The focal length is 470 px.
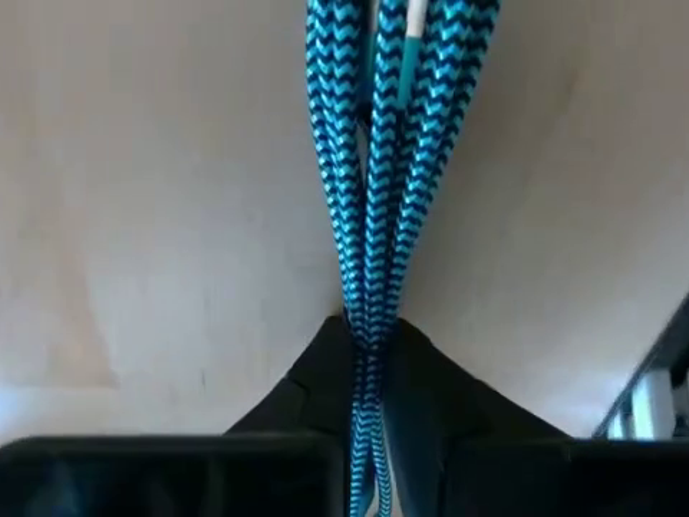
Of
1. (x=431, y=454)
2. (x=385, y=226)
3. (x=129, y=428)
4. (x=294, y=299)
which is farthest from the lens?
(x=129, y=428)

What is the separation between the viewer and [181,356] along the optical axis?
0.11m

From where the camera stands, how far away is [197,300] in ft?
0.34

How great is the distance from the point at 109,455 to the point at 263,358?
0.08m

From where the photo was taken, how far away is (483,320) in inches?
4.53

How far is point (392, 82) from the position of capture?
7.3 cm

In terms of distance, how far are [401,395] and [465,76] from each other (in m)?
0.05

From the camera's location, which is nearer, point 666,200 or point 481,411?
point 481,411

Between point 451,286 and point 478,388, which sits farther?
point 451,286

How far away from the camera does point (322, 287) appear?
104mm

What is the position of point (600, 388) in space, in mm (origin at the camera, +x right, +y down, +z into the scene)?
(73, 37, 136)

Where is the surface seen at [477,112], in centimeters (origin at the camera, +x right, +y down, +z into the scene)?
(2.3, -2.6, 8.3)

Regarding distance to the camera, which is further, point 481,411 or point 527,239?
point 527,239

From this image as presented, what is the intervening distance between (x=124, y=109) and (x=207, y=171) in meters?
0.02

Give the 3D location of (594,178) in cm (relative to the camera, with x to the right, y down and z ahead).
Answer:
(5.0, -1.6, 9.5)

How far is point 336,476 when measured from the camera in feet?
0.12

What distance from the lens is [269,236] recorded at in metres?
0.10

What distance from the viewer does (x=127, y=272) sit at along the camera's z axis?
0.316 ft

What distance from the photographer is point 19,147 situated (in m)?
0.08

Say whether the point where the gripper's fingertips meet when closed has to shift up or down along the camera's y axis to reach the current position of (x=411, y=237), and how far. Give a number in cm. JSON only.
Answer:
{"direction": "up", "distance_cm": 2.4}

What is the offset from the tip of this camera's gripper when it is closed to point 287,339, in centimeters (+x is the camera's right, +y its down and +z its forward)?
(-1.8, -0.1, 0.3)

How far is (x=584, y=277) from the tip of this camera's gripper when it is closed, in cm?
5.4

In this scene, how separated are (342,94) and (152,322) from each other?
0.223ft

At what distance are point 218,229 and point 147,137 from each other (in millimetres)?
22

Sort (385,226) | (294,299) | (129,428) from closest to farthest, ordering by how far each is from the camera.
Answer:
(385,226) → (294,299) → (129,428)

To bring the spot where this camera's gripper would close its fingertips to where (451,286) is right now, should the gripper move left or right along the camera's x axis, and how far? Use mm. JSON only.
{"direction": "right", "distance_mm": 20}

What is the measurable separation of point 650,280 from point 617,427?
56 millimetres
